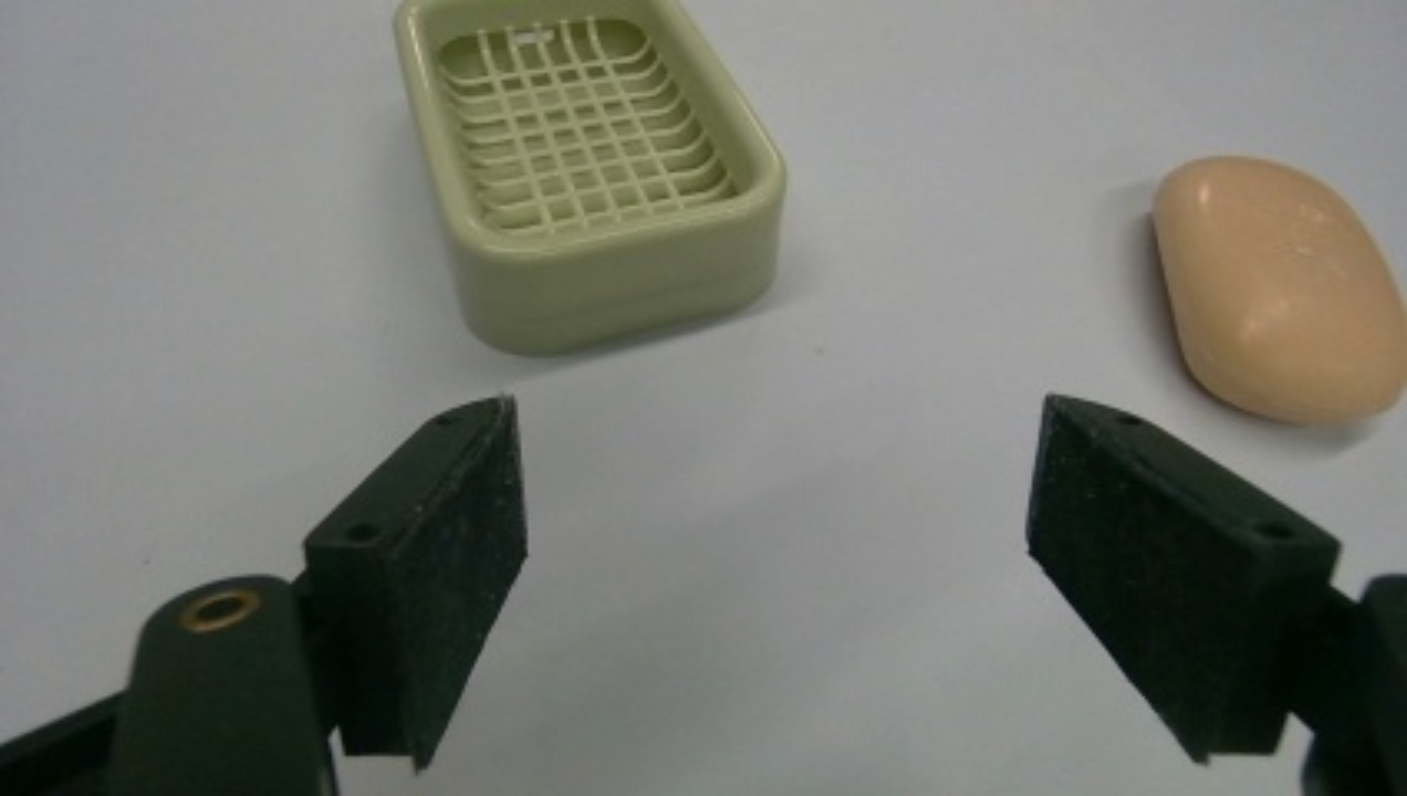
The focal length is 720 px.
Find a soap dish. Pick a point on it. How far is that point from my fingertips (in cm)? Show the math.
Where the fingertips would meet: pixel (765, 446), depth ≈ 11.4 cm
Soap dish: pixel (608, 174), depth ≈ 20.2 cm
Forward = object depth - fingertip depth = 20.2 - 11.4 = 8.8 cm
Right of the fingertips ≈ -3.6 cm
Down from the fingertips ≈ -7.0 cm
Distance = √(forward² + right² + down²) = √(8.8² + (-3.6)² + (-7.0)²) = 11.8 cm
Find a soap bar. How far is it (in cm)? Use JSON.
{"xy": [1282, 290], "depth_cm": 17.9}
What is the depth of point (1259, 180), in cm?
20.5
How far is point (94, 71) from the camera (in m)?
0.23
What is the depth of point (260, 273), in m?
0.19
